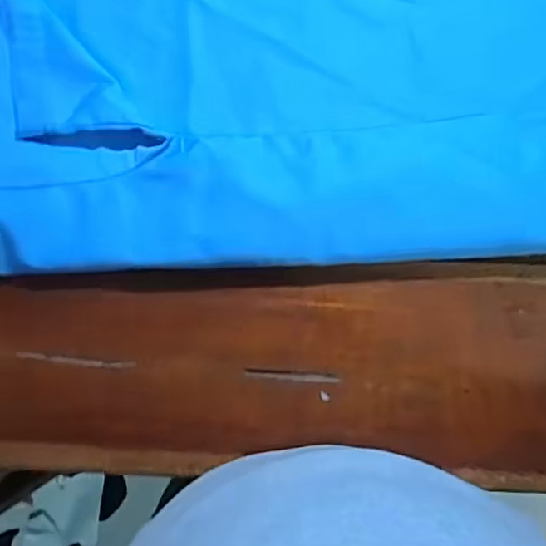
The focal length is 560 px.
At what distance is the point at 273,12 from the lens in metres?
0.510

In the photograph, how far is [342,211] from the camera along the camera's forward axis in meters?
0.477

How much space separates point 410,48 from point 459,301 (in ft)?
0.773

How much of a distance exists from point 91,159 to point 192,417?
249 mm

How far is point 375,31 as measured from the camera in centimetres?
50.3

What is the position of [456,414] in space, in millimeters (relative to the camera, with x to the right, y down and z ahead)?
(157, 118, 486)

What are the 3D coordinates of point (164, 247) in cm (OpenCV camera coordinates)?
(-9.5, -2.5, 49.1)

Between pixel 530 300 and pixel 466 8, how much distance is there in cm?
27.4

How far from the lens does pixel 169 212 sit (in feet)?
1.607

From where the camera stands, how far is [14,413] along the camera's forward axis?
1.665ft

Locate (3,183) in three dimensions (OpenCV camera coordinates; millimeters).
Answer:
(-239, -83, 501)

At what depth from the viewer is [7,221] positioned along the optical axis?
1.621 feet

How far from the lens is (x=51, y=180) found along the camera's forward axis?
1.661ft

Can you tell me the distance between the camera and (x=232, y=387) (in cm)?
50.0

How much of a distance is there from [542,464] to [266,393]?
0.240 m

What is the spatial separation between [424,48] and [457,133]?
0.284 ft

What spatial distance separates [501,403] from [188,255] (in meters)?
0.298

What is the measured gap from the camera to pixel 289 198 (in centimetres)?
47.8
